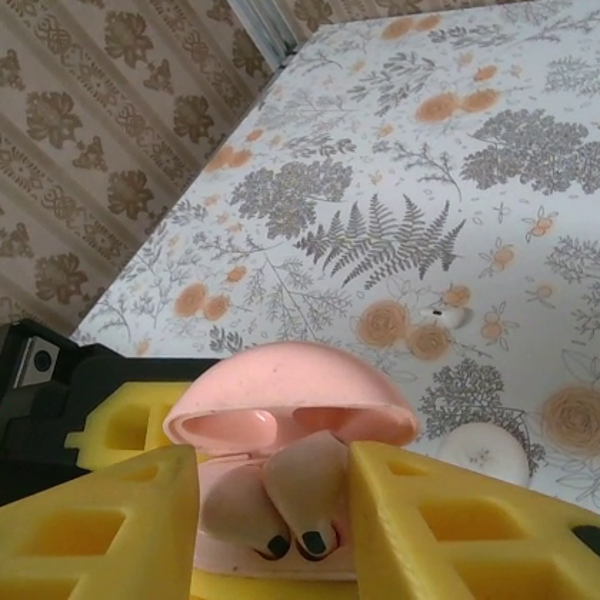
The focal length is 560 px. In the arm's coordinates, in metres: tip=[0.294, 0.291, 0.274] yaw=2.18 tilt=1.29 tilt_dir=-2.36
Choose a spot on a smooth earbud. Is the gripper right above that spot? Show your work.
Smooth earbud: pixel (305, 476)
Where the gripper would land: (280, 475)
Error right in the image ≈ 0.004 m
Error up in the image ≈ 0.000 m
Image right, in the arm's axes = (cos(yaw), sin(yaw)) = (cos(2.18), sin(2.18)) = (-0.572, 0.820)
Image up, in the arm's axes = (-sin(yaw), cos(yaw)) = (-0.820, -0.572)
Move = error right × image right + error up × image up = 0.004 × (-0.572, 0.820) + 0.000 × (-0.820, -0.572) = (-0.002, 0.003) m
New position = tip + move = (0.294, 0.291) + (-0.002, 0.003) = (0.292, 0.294) m
Distance to move = √((-0.002)² + 0.003²) = 0.004 m
Lined up (within 0.02 m)? 0.004 < 0.02, so yes
